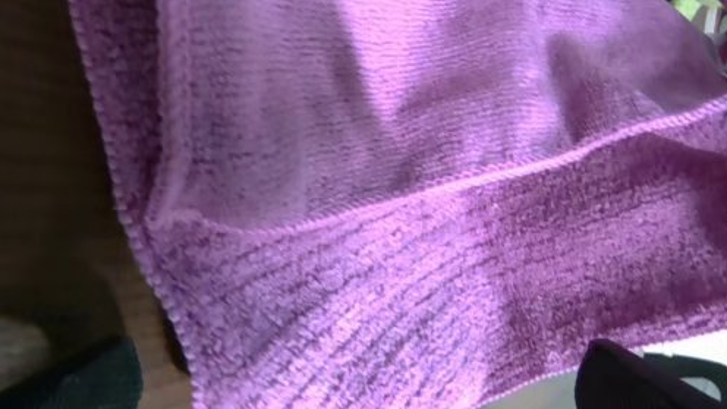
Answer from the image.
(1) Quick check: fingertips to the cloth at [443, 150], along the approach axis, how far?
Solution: It's 0.068 meters.
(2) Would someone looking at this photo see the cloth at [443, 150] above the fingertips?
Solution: Yes.
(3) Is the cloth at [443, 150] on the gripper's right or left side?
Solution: Right for the cloth at [443, 150].
